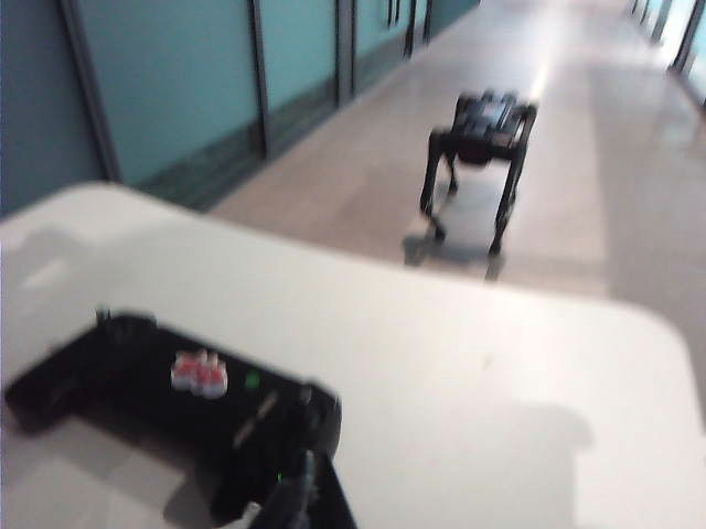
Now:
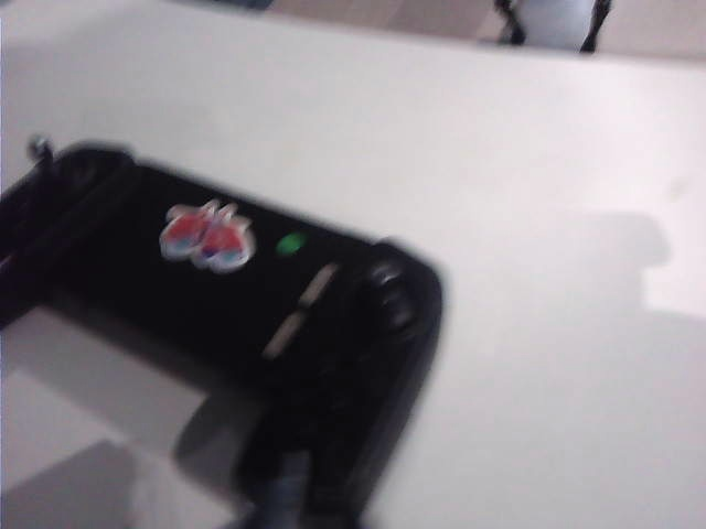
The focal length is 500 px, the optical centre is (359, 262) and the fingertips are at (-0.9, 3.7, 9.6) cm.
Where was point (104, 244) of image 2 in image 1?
[134, 375]
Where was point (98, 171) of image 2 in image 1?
[134, 331]
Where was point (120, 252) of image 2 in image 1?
[144, 381]
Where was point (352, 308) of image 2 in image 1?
[286, 417]
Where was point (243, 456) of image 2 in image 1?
[210, 510]
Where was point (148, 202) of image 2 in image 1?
[163, 351]
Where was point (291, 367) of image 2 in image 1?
[247, 451]
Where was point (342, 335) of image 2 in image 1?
[279, 432]
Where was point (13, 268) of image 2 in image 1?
[75, 384]
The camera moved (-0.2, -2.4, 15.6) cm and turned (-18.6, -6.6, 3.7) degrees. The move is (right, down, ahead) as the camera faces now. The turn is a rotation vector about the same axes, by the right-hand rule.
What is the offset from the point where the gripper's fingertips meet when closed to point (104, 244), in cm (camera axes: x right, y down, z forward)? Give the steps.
In image 1: (134, 375)
Lens distortion: small
Without the rotation = (134, 375) rotated by (18.6, 6.6, -3.7) degrees = (207, 221)
Shift in x = 207 − 104 = 103 px
Pixels from centre = 207 − 359 = -152 px
Depth = (focal length × move right − pixels from centre × move ahead) / shift = (500 × (-0.2) − (-152) × 15.6) / 103 = (-100 − (-2371.2)) / 103 = 2271.2 / 103 = 22.1 cm
Right of the camera = (x − centre x) × depth / focal length = (104 − 359) × 22.1 / 500 = -11.3 cm
Down from the camera = (y − centre y) × depth / focal length = (244 − 262) × 22.1 / 500 = -0.8 cm
Offset = (right, down, depth) − fingertips = (-11.3, -0.8, 22.1) − (-0.9, 3.7, 9.6) = (-10.4, -4.5, 12.5) cm
Between the fingers? no
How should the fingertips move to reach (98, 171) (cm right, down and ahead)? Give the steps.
In image 1: (134, 331)
Lens distortion: small
Without the rotation = (134, 331) rotated by (18.6, 6.6, -3.7) degrees = (199, 180)
Shift in x = 199 − 98 = 101 px
Pixels from centre = 199 − 359 = -160 px
Depth = (focal length × move right − pixels from centre × move ahead) / shift = (500 × (-0.2) − (-160) × 15.6) / 101 = (-100 − (-2496)) / 101 = 2396 / 101 = 23.7 cm
Right of the camera = (x − centre x) × depth / focal length = (98 − 359) × 23.7 / 500 = -12.4 cm
Down from the camera = (y − centre y) × depth / focal length = (171 − 262) × 23.7 / 500 = -4.3 cm
Offset = (right, down, depth) − fingertips = (-12.4, -4.3, 23.7) − (-0.9, 3.7, 9.6) = (-11.5, -8.0, 14.1) cm
Between the fingers? no
